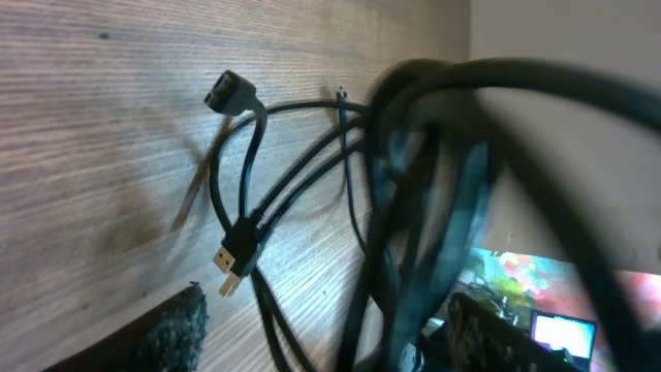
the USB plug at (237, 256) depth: 17.2 cm
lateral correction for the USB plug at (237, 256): left
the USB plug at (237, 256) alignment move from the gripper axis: left: 4.8 cm, down: 3.6 cm
